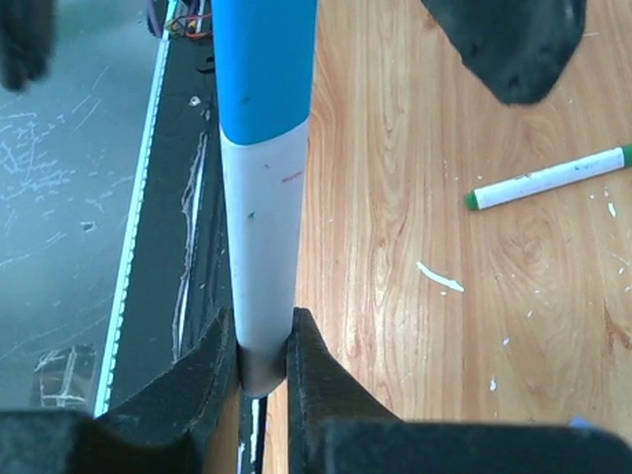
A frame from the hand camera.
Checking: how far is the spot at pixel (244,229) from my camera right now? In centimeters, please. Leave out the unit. 9
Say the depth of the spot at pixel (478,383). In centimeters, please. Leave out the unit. 31
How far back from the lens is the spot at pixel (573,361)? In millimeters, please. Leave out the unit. 295
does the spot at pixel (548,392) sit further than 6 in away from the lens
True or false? true
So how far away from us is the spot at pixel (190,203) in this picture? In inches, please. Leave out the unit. 17
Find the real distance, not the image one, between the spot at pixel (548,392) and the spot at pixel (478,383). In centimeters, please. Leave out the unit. 4
